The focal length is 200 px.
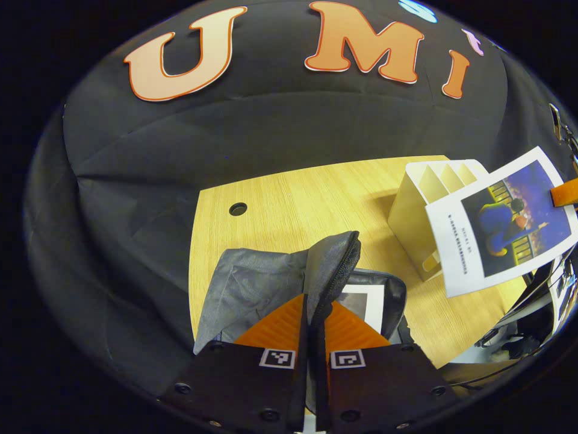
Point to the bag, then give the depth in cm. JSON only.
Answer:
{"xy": [262, 283], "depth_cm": 36.8}

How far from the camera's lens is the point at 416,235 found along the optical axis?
370 mm

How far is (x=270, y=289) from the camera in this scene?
0.359 metres

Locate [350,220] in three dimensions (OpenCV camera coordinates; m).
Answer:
(0.172, 0.012, 0.518)

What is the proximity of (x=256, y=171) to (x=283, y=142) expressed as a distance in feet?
0.500

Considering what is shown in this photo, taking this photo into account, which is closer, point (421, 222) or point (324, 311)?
point (324, 311)

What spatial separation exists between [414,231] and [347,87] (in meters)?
0.476

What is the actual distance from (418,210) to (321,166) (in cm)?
43.6

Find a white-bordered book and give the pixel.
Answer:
(368, 301)

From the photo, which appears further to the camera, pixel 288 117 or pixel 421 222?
pixel 288 117

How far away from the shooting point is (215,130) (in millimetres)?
469

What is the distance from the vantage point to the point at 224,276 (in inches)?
14.99

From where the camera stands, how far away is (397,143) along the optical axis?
2.100 ft

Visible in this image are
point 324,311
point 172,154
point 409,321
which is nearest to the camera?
point 324,311

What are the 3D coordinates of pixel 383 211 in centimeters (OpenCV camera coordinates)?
(28.1, -1.9, 52.8)

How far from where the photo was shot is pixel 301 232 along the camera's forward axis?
506 mm

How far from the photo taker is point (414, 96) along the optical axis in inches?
17.12

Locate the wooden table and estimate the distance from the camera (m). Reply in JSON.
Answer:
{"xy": [298, 199], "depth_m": 0.595}

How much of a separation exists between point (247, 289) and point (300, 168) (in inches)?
19.85

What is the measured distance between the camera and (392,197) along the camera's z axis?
0.564 metres
